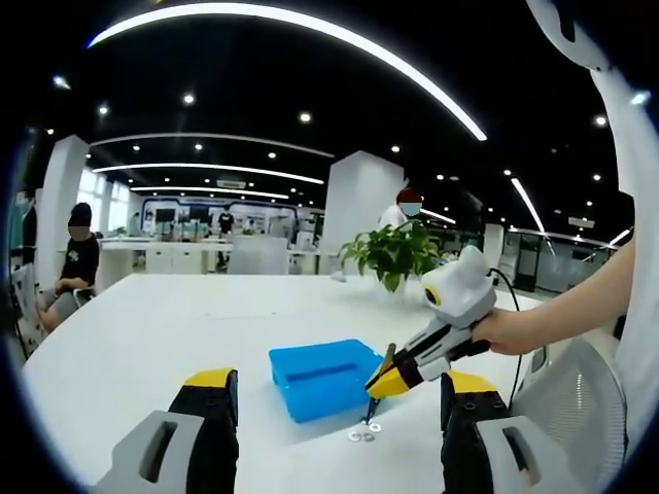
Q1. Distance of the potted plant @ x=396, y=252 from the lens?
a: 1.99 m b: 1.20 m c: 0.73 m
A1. c

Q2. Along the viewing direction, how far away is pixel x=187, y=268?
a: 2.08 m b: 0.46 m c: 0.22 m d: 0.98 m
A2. a

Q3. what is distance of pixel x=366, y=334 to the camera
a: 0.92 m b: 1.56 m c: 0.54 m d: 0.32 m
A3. c

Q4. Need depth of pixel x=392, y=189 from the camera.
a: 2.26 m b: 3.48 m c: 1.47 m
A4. b

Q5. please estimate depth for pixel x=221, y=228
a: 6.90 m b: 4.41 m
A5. b

